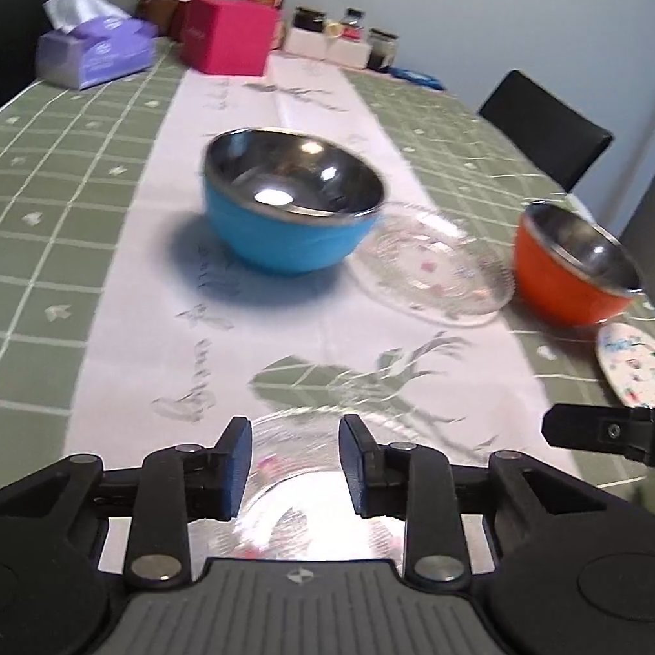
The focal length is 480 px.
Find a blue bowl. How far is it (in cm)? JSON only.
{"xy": [284, 191], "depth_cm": 34.5}
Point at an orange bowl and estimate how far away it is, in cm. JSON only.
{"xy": [575, 273], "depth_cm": 32.4}
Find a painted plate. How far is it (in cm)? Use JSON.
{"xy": [643, 372], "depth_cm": 35.4}
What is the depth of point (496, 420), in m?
0.277
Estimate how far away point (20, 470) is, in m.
0.183
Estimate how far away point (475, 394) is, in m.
0.290
